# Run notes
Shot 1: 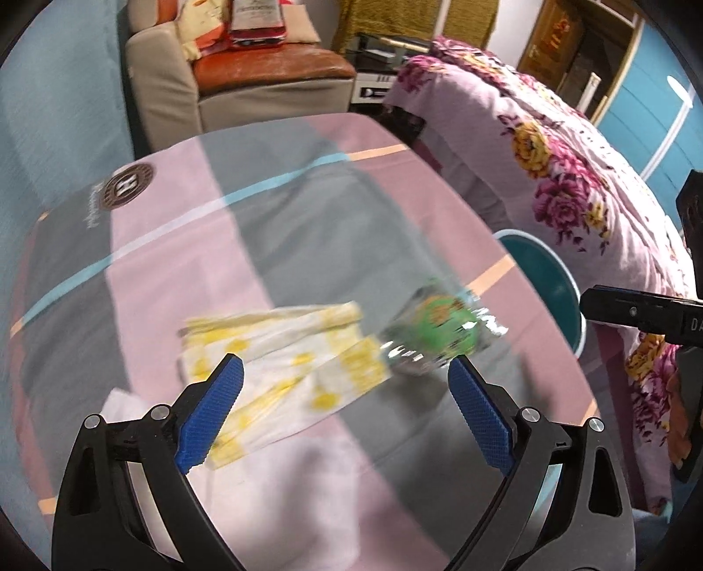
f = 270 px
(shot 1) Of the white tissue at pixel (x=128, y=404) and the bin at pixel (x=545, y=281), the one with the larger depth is the bin.
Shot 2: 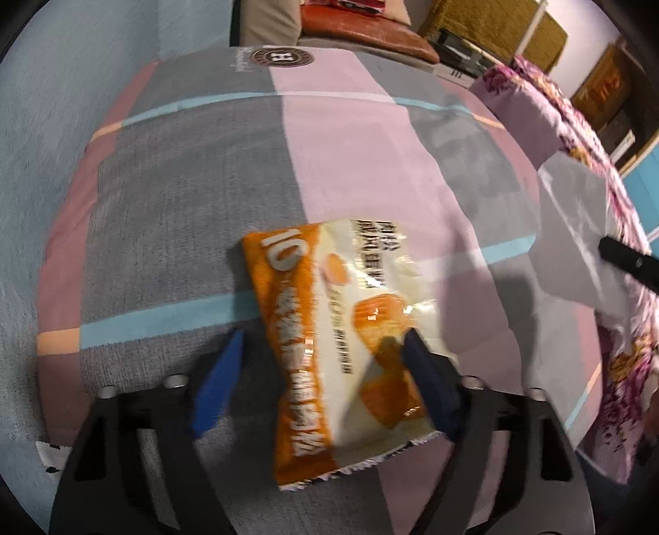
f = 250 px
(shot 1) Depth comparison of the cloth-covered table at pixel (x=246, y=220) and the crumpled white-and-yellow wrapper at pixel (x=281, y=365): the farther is the cloth-covered table.
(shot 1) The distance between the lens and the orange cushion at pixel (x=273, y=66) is 74.4 cm.
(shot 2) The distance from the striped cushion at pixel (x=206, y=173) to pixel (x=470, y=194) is 22.1 cm.
